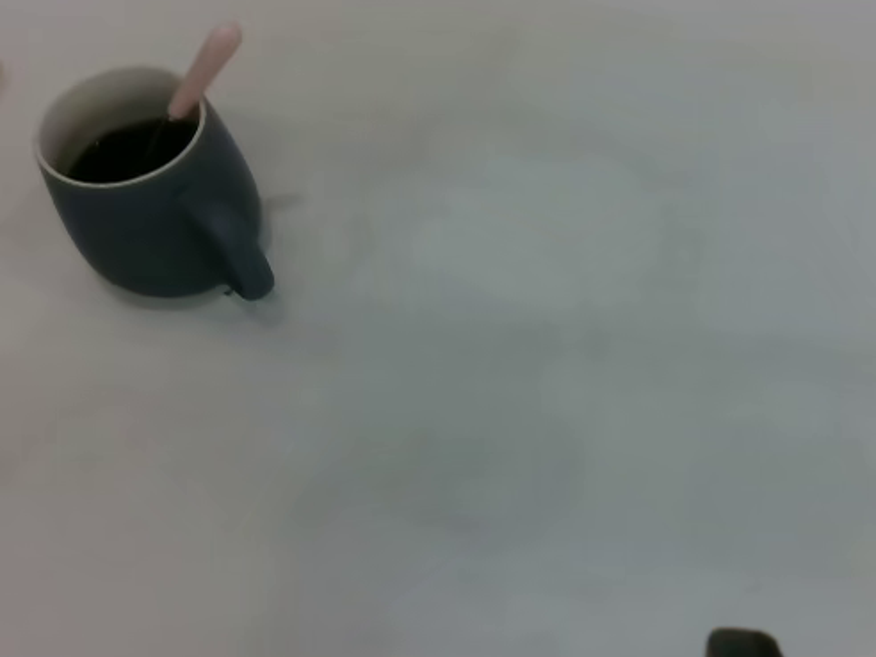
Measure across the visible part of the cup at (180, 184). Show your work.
True span ≈ 9.5 cm
Edge pixels: (71, 239), (241, 154)
Apparent span = sqrt((241 - 71)^2 + (239 - 154)^2) = 190 px
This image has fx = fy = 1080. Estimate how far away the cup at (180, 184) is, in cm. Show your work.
Depth = focal length * true span / apparent span = 1080 * 9.5 / 190 = 54.0 cm
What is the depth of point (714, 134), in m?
0.653
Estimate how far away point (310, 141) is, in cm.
64.3
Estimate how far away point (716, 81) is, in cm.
67.6
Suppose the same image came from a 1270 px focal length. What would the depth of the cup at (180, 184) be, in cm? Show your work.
Depth = focal length * true span / apparent span = 1270 * 9.5 / 190 = 63.5 cm
